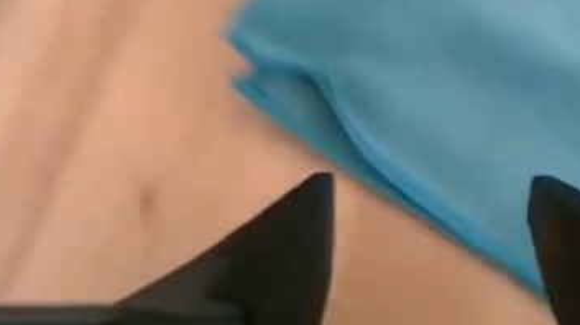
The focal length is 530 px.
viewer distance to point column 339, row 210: 17 centimetres.
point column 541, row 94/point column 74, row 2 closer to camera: Point column 541, row 94.
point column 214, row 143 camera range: 18 centimetres.
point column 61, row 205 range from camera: 18 centimetres.
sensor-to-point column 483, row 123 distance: 17 centimetres.
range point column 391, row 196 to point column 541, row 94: 6 centimetres.
